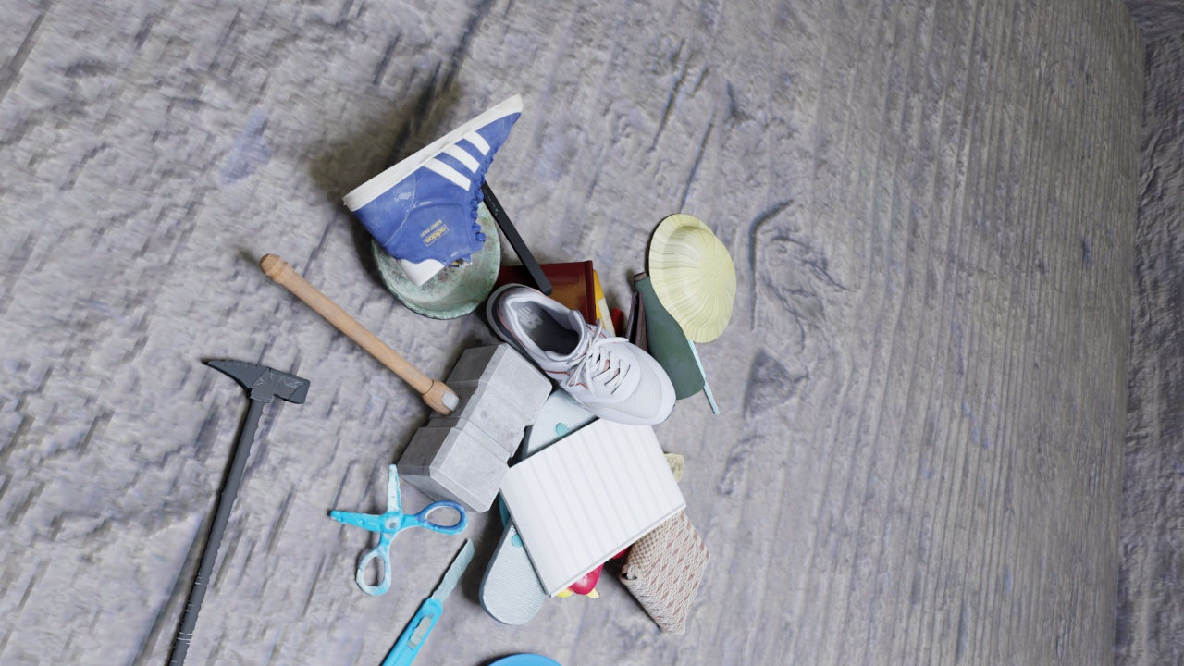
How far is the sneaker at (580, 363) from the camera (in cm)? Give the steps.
Opposite edges: (486, 302), (670, 414)
Real size parallel to the image plane ≈ 22.7 cm
Size in the image = √((670 - 486)² + (414 - 302)²) = 215 px
Focal length ≈ 850 px
Depth = focal length · real size / size in the image = 850 · 22.7 / 215 = 89.7 cm
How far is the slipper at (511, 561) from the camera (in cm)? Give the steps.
Opposite edges: (563, 391), (503, 623)
Real size parallel to the image plane ≈ 26.9 cm
Size in the image = √((563 - 503)² + (623 - 391)²) = 240 px
Depth = focal length · real size / size in the image = 850 · 26.9 / 240 = 95.3 cm
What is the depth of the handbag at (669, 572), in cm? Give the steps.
Opposite edges: (628, 551), (686, 622)
Real size parallel to the image plane ≈ 11.5 cm
Size in the image = √((686 - 628)² + (622 - 551)²) = 92 px
Depth = focal length · real size / size in the image = 850 · 11.5 / 92 = 106.2 cm
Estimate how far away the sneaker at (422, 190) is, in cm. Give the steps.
Opposite edges: (345, 206), (523, 102)
Real size parallel to the image plane ≈ 20.9 cm
Size in the image = √((523 - 345)² + (206 - 102)²) = 206 px
Depth = focal length · real size / size in the image = 850 · 20.9 / 206 = 86.2 cm
